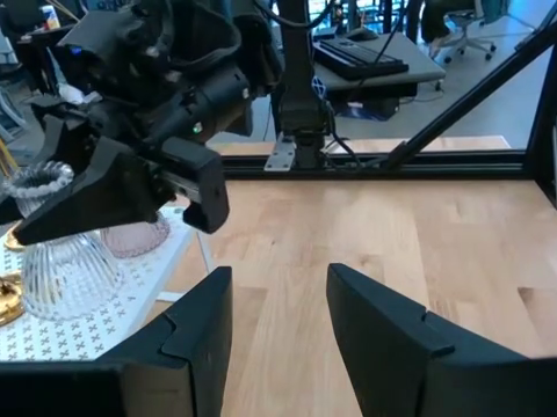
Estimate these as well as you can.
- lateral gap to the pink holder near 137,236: 4.1 inches left
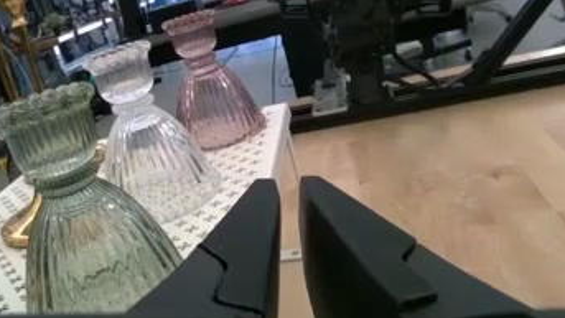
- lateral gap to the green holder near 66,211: 2.7 inches left
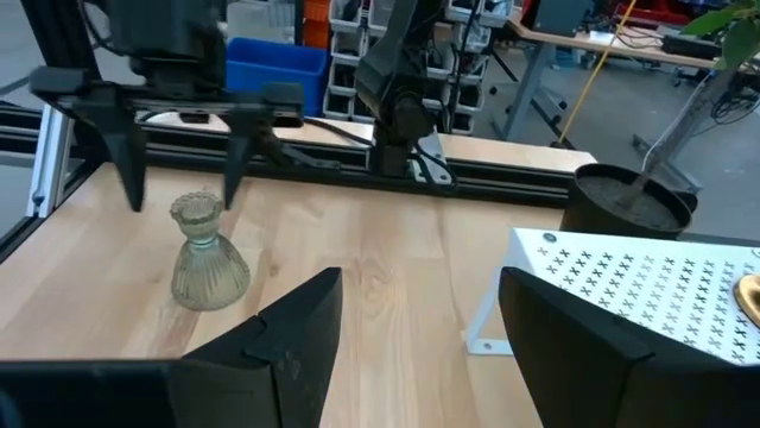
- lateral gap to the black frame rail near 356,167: 1.8 inches left
